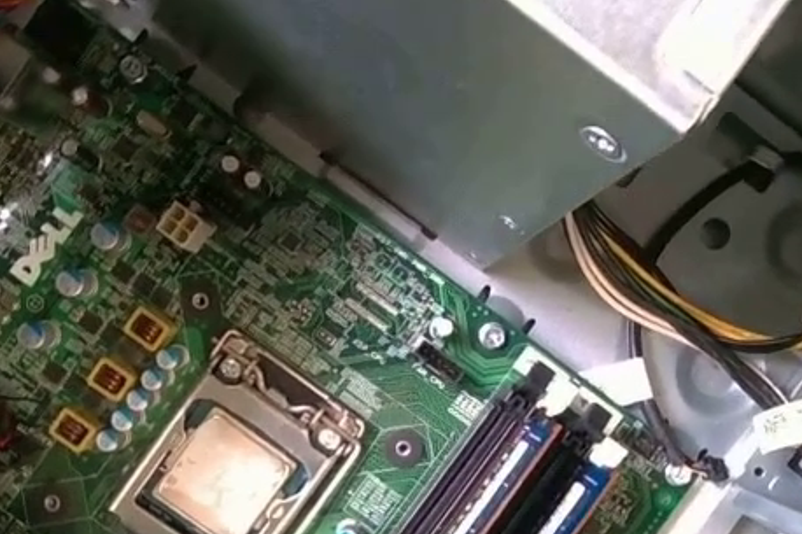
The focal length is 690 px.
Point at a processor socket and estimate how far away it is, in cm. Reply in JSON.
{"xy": [251, 459], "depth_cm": 20.3}
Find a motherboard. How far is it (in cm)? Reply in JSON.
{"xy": [184, 419], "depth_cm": 20.2}
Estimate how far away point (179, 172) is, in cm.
20.3
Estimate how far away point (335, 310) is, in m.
0.207
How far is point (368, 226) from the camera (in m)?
0.207
